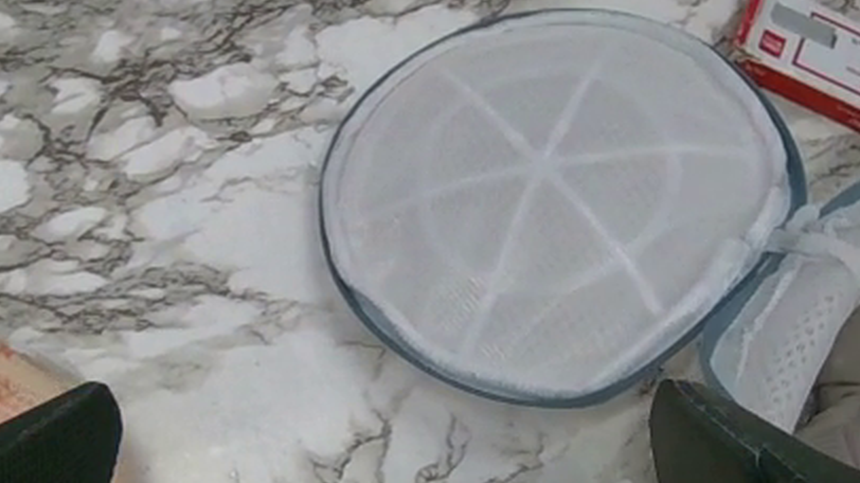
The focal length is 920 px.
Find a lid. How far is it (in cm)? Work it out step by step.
Location: (566, 181)
Edges: (403, 355), (687, 34)
Span in the image = √((687 - 403)² + (355 - 34)²) = 429 px
Actual span ≈ 15.5 cm
Depth = focal length × actual span / span in the image = 920 × 15.5 / 429 = 33.2 cm
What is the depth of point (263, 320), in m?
0.33
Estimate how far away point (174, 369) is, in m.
0.33
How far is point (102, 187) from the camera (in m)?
0.34
